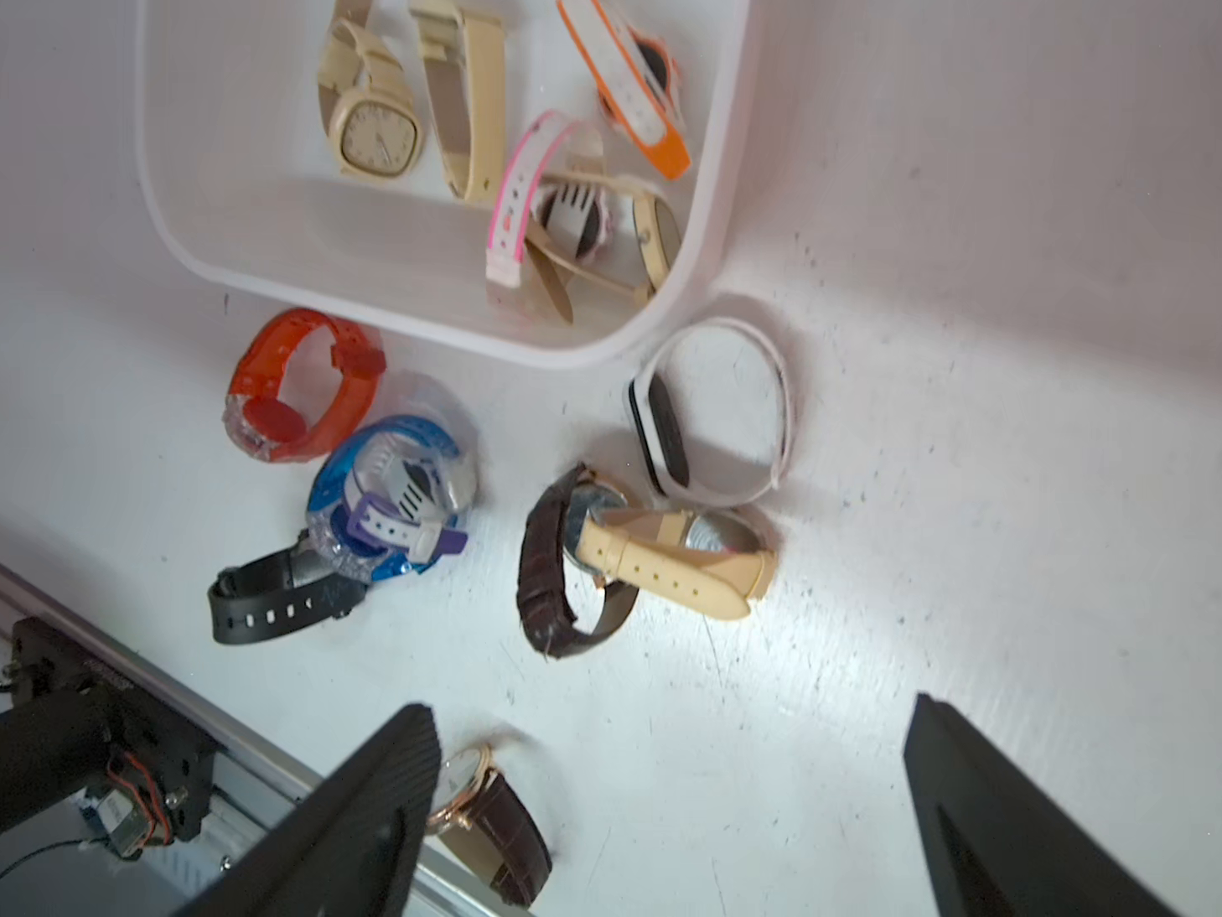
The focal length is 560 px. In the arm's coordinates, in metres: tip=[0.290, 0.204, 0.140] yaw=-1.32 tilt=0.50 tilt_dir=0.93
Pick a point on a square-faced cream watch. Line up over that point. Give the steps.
Square-faced cream watch: at (368, 108)
Spot straight below the gripper: (796, 525)
Error right in the picture: about -0.182 m
Error up in the picture: about 0.159 m
Picture right, in the arm's axes = (cos(yaw), sin(yaw)) = (cos(-1.32), sin(-1.32)) = (0.248, -0.969)
Picture up, in the arm's axes = (-sin(yaw), cos(yaw)) = (0.969, 0.248)
Move = error right * picture right + error up * picture up = -0.182 * (0.248, -0.969) + 0.159 * (0.969, 0.248) = (0.109, 0.216) m
Target = tip + move = (0.290, 0.204) + (0.109, 0.216) = (0.399, 0.420) m
Distance to move = sqrt(0.109^2 + 0.216^2) = 0.242 m
Already lined up (within 0.02 m)? 0.242 >= 0.02, so no
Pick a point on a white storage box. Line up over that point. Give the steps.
White storage box: at (200, 28)
Spot straight below the gripper: (796, 525)
Error right in the picture: about -0.258 m
Error up in the picture: about 0.194 m
Picture right, in the arm's axes = (cos(yaw), sin(yaw)) = (cos(-1.32), sin(-1.32)) = (0.248, -0.969)
Picture up, in the arm's axes = (-sin(yaw), cos(yaw)) = (0.969, 0.248)
Move = error right * picture right + error up * picture up = -0.258 * (0.248, -0.969) + 0.194 * (0.969, 0.248) = (0.124, 0.298) m
Target = tip + move = (0.290, 0.204) + (0.124, 0.298) = (0.414, 0.502) m
Distance to move = sqrt(0.124^2 + 0.298^2) = 0.323 m
Already lined up (within 0.02 m)? 0.323 >= 0.02, so no
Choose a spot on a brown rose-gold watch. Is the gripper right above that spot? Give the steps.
Brown rose-gold watch: at (480, 821)
Spot straight below the gripper: (796, 525)
Error right in the picture: about -0.130 m
Error up in the picture: about -0.130 m
Picture right, in the arm's axes = (cos(yaw), sin(yaw)) = (cos(-1.32), sin(-1.32)) = (0.248, -0.969)
Picture up, in the arm's axes = (-sin(yaw), cos(yaw)) = (0.969, 0.248)
Move = error right * picture right + error up * picture up = -0.130 * (0.248, -0.969) + (-0.130) * (0.969, 0.248) = (-0.158, 0.094) m
Target = tip + move = (0.290, 0.204) + (-0.158, 0.094) = (0.132, 0.298) m
Distance to move = sqrt((-0.158)^2 + 0.094^2) = 0.184 m
Lined up (within 0.02 m)? 0.184 >= 0.02, so no
